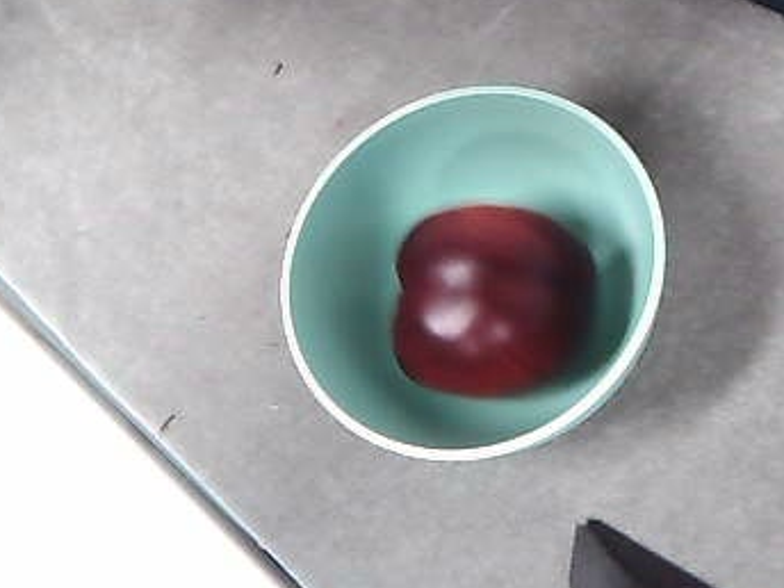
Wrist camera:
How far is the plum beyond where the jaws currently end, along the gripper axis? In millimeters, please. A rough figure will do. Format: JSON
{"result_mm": 184}
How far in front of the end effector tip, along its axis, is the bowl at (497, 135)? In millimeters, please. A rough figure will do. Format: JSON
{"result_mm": 237}
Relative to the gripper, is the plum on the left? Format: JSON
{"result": false}
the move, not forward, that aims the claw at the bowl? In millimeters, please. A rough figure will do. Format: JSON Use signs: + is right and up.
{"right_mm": 85, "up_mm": 3}
